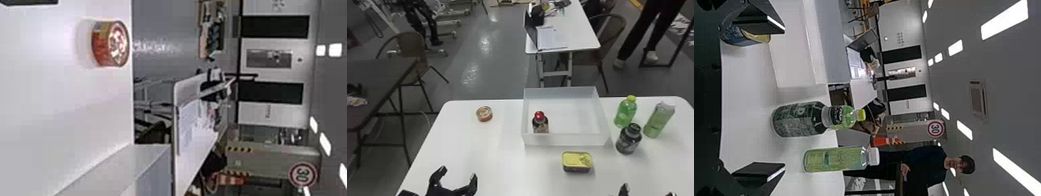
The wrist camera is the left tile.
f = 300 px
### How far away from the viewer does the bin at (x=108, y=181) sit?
Looks like 44.7 centimetres.

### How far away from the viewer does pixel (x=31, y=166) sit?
Looks like 37.4 centimetres.

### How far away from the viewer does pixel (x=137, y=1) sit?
Looks like 313.1 centimetres.

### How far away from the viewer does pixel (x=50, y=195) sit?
Looks like 41.0 centimetres.

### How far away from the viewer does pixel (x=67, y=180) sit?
Looks like 44.3 centimetres.

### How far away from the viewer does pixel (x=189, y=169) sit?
Looks like 160.0 centimetres.

